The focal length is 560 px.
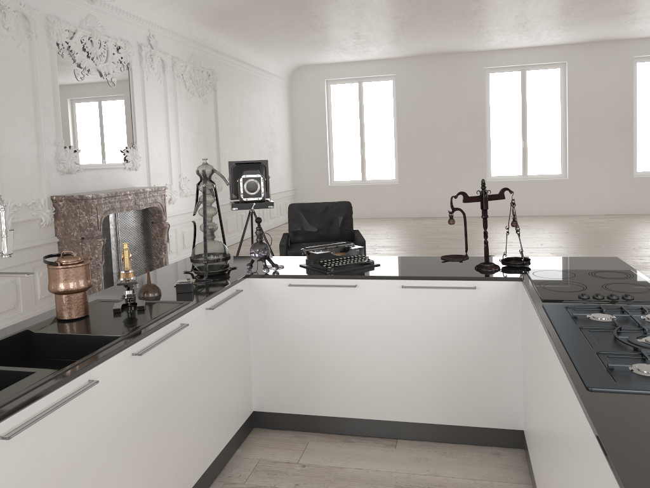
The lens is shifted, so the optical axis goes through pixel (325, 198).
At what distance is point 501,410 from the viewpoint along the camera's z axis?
2.86m

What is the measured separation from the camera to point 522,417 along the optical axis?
2838 millimetres

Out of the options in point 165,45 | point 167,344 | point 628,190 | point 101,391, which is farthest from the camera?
point 628,190

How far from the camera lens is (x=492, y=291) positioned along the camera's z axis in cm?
282

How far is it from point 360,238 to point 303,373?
3.36 meters

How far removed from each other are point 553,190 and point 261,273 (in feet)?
36.8

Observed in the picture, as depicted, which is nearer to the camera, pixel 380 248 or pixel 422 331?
pixel 422 331

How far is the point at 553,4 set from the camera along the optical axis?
29.6 feet

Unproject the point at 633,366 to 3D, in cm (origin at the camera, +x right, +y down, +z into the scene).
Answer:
(88, 48, 160)

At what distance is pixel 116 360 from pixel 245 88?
964 centimetres

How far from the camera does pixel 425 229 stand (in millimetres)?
11373

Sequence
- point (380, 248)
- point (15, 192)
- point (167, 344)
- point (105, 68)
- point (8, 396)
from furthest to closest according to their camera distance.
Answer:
point (380, 248) > point (105, 68) > point (15, 192) > point (167, 344) > point (8, 396)

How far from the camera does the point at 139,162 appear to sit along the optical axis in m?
7.39

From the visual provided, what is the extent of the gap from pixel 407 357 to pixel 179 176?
20.2 ft

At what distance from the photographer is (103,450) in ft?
6.12

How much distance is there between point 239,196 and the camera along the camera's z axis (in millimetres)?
6724

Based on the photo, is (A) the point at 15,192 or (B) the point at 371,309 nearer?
(B) the point at 371,309

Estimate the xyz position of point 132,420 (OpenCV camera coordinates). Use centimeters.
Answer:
(-70, 80, 203)

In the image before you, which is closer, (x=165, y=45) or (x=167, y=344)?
(x=167, y=344)

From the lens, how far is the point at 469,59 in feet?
42.8

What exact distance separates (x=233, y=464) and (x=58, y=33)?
4.96 metres

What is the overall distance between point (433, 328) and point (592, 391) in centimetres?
147

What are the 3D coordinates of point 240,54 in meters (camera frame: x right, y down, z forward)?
(-1.62, -2.78, 10.78)
